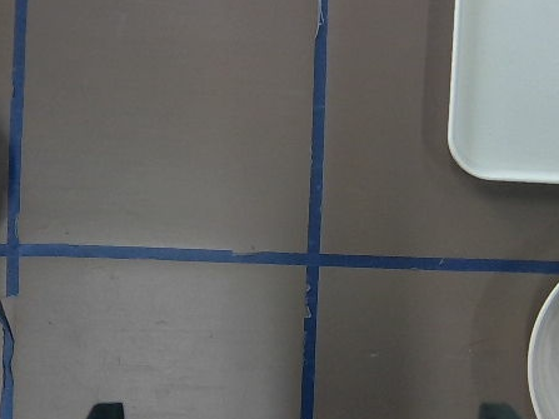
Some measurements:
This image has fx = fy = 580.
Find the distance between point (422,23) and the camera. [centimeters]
46.4
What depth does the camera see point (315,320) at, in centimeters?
46.4
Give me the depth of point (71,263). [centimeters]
45.8
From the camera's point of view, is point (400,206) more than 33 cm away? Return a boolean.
true
